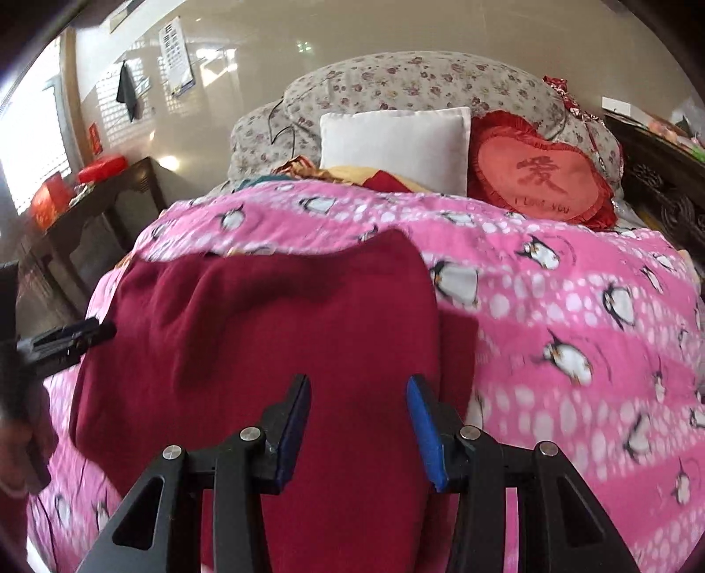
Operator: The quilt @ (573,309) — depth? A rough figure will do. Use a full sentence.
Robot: Relative to the camera, the quilt @ (573,309) sits at a depth of 19 centimetres.
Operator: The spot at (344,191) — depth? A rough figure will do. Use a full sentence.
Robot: Relative to the camera, the spot at (344,191) sits at a depth of 40 centimetres.
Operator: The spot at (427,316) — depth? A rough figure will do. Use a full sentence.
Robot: Relative to the camera, the spot at (427,316) sits at a depth of 15 centimetres.
